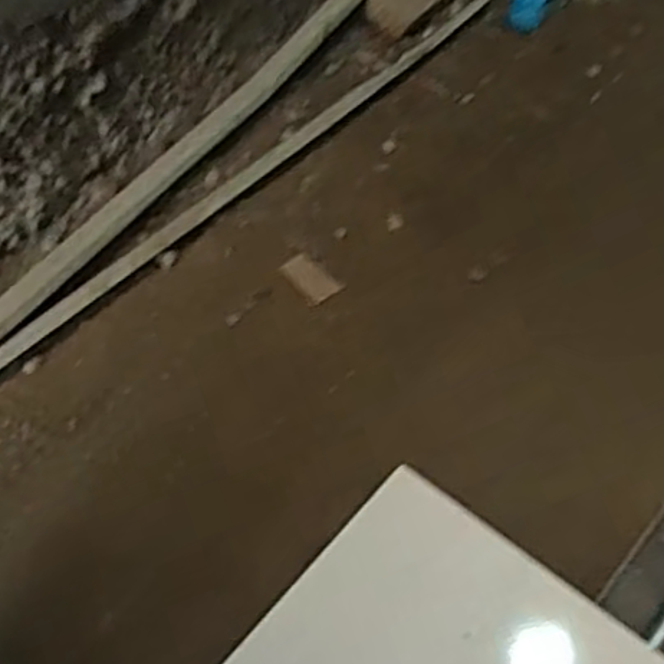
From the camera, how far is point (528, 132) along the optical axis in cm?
123.8

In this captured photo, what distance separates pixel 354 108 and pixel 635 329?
486 millimetres

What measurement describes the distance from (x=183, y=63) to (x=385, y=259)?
0.34m

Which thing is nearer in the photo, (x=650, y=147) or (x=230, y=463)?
(x=230, y=463)

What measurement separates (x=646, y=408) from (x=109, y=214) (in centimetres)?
62.2

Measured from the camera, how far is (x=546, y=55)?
1.36m

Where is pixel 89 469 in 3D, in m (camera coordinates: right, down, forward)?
(-0.230, 0.130, 0.874)

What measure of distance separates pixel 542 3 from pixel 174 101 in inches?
26.98

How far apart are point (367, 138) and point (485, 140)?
0.17m

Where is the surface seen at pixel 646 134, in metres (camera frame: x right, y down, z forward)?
(0.452, -0.284, 1.266)

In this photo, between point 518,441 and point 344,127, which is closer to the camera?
point 518,441

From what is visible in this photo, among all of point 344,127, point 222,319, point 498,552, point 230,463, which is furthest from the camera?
point 344,127

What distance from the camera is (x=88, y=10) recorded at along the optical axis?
0.88 meters

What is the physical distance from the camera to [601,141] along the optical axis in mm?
1245

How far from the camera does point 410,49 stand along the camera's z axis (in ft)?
4.31

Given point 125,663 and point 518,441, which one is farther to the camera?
point 518,441

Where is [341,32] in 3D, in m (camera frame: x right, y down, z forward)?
(0.013, -0.434, 1.280)

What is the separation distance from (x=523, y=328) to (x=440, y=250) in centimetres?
15.0

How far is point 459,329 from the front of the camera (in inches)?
39.59

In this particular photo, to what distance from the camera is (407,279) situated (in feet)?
3.45

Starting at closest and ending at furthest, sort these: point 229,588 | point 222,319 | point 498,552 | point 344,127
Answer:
point 498,552
point 229,588
point 222,319
point 344,127

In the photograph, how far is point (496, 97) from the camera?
1.27 m

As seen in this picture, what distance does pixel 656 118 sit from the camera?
1.29m
